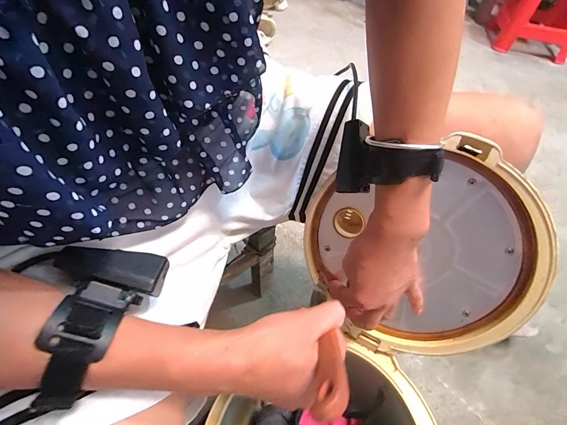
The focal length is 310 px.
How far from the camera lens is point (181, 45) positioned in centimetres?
18.2

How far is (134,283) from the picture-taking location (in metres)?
0.23

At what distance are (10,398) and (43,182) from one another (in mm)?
140

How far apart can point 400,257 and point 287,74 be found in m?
0.25

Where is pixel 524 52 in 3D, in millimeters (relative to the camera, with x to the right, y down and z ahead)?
(1420, -941, 1746)

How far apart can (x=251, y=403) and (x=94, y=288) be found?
0.36m

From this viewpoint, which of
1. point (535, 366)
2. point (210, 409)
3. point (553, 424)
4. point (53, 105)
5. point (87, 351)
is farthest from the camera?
point (535, 366)

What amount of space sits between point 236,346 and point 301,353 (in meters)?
0.05

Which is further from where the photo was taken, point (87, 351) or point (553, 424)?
point (553, 424)

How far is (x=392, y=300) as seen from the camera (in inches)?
12.70

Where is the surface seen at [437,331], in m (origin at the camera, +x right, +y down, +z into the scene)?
(0.186, 0.143, 0.370)

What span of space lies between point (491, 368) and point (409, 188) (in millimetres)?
564

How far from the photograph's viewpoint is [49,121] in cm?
16.1

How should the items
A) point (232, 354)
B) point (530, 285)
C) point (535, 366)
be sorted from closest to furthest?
1. point (232, 354)
2. point (530, 285)
3. point (535, 366)

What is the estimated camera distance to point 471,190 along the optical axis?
0.31 meters

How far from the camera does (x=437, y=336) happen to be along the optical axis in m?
0.37

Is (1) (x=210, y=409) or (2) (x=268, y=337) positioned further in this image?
(1) (x=210, y=409)

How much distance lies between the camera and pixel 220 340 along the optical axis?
22.2cm

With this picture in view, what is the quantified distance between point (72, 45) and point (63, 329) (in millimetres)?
156

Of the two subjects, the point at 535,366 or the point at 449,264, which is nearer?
the point at 449,264

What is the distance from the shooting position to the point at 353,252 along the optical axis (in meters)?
0.31

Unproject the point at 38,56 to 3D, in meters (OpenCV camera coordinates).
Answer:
(-0.106, -0.068, 0.140)

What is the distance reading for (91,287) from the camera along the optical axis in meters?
0.22
